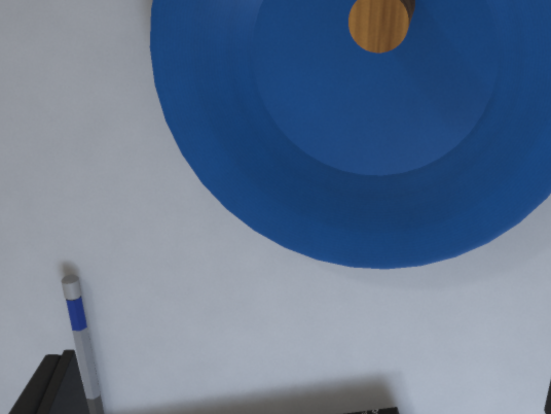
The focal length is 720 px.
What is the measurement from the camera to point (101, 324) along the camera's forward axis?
38.5 centimetres

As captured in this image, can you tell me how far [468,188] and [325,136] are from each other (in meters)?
0.064

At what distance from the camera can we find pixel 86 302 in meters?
0.380

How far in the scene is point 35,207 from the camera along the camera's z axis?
36.2 centimetres

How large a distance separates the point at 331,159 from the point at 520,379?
14.4cm

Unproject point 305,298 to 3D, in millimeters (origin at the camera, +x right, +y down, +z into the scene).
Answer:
(15, 44, 349)

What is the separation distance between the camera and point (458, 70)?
0.925ft

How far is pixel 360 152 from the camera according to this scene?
0.306 meters

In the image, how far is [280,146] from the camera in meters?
0.311

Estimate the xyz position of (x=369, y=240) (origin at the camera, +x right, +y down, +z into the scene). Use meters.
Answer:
(0.041, 0.014, 0.310)

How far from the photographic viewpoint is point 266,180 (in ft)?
1.028

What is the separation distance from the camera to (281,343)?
14.31 inches
